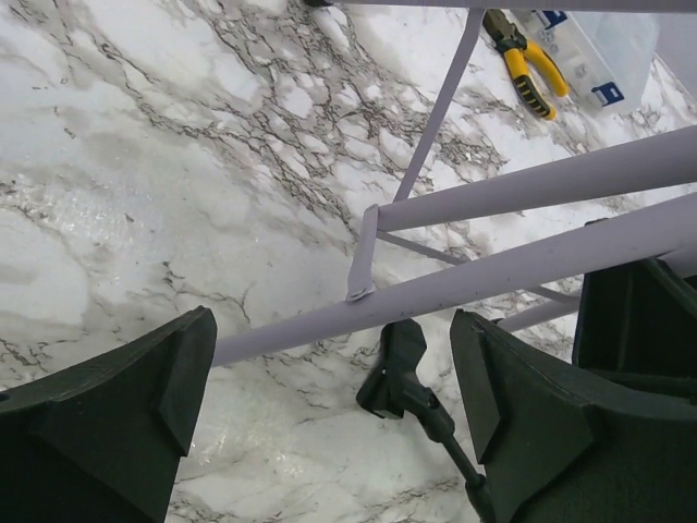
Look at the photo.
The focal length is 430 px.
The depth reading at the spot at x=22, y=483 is 0.06 metres.
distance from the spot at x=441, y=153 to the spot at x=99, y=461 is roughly 0.35 metres
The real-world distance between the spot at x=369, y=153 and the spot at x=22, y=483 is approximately 0.30 metres.
